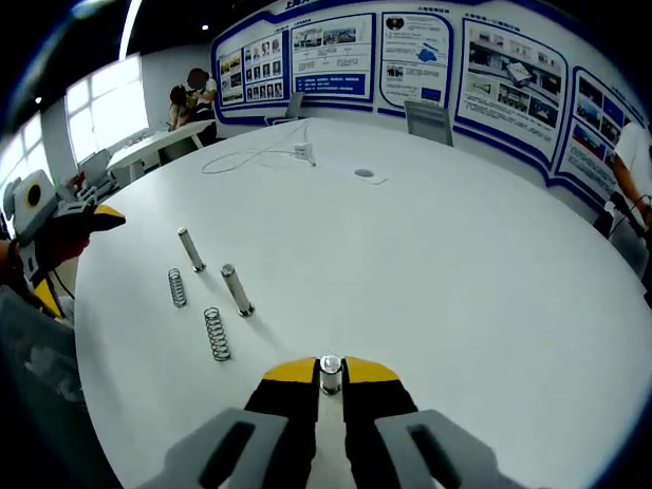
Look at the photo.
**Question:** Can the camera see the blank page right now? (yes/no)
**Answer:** No

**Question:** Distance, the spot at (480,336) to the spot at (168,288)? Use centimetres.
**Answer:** Approximately 34 cm

